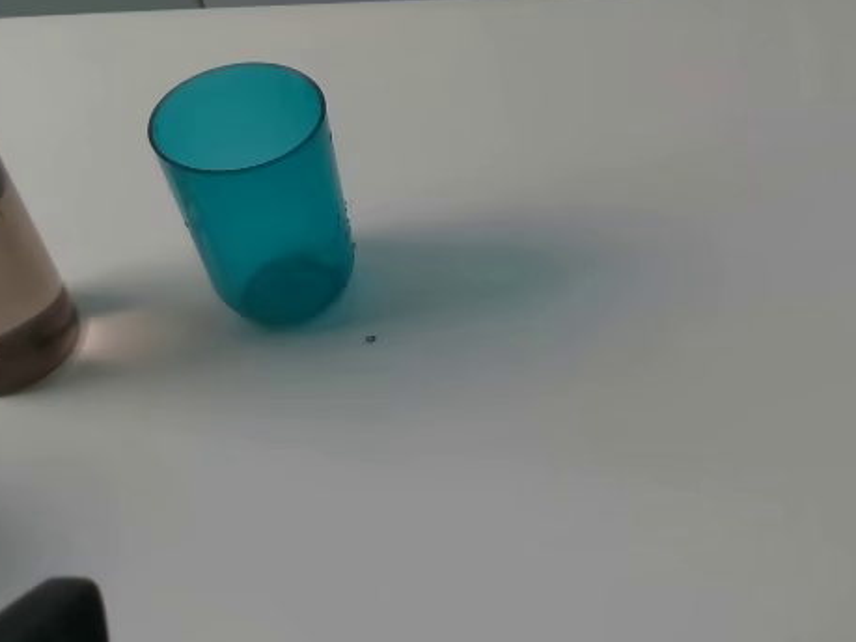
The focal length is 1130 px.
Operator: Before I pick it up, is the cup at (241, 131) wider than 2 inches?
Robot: yes
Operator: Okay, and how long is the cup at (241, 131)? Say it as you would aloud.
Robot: four inches
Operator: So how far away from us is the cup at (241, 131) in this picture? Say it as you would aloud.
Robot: nineteen inches
